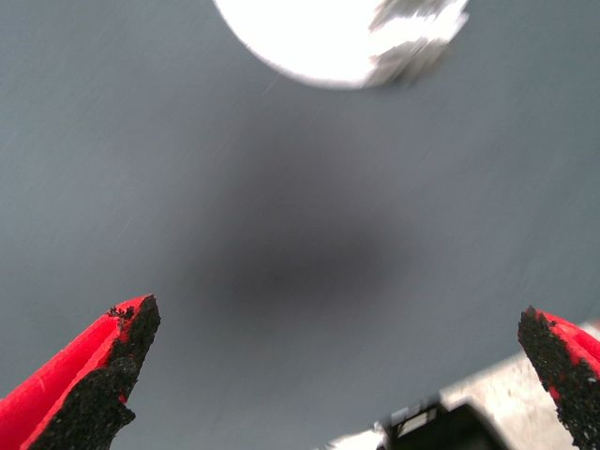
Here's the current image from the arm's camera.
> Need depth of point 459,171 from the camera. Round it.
23 cm
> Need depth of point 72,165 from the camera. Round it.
18 cm
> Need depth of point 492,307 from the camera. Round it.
27 cm
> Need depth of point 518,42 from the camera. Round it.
22 cm
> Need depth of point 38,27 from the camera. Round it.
16 cm
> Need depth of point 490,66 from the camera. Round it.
22 cm
